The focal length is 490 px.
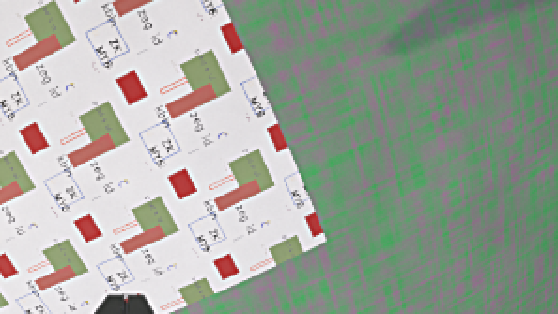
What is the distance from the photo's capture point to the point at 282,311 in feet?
0.94

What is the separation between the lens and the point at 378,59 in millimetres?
252

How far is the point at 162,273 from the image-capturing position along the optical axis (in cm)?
25.9

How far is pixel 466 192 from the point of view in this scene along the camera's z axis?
294 mm

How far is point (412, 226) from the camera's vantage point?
0.29 metres

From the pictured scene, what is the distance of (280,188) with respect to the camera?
260 millimetres

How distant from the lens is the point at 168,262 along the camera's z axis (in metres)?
0.26
